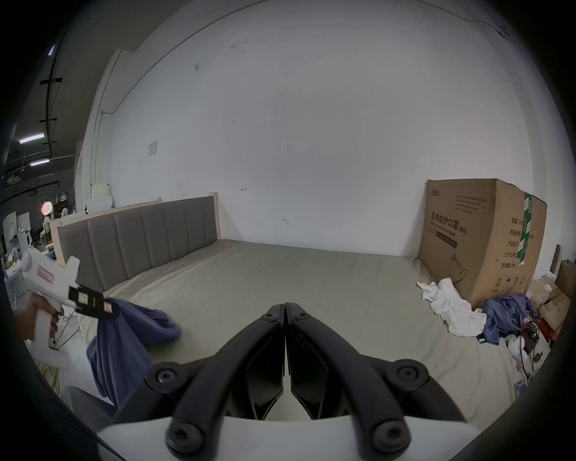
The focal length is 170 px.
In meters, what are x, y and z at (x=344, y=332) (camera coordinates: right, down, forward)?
(0.164, 0.296, 0.427)

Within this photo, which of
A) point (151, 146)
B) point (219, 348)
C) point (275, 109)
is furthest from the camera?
point (151, 146)

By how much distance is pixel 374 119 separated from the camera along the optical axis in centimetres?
82.0

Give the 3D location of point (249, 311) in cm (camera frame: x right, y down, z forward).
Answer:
(-13.2, 27.2, 52.8)

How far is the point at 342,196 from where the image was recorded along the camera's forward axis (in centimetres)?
101.4

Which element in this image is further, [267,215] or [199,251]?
[267,215]

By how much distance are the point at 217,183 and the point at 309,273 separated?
1030mm

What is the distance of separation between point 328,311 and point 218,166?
129.2cm

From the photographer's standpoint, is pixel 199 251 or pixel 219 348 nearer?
pixel 219 348

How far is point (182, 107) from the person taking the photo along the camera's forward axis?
1.250 m

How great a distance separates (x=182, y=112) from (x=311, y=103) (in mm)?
1344

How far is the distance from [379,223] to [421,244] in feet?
1.080

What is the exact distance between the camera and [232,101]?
1077 millimetres

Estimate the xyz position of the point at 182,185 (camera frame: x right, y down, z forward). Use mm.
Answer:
(-1046, -455, 1441)

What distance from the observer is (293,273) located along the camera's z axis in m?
0.789

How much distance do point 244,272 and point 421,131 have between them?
132.8cm

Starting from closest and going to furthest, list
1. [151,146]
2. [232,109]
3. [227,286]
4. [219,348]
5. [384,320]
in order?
[219,348], [384,320], [227,286], [232,109], [151,146]

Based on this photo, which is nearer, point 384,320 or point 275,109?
point 384,320

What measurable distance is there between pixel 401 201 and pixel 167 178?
2.131 m

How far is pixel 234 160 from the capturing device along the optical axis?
1.195 metres

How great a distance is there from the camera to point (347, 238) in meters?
1.060

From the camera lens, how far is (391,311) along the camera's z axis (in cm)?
48.3

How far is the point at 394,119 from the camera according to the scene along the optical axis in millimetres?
773
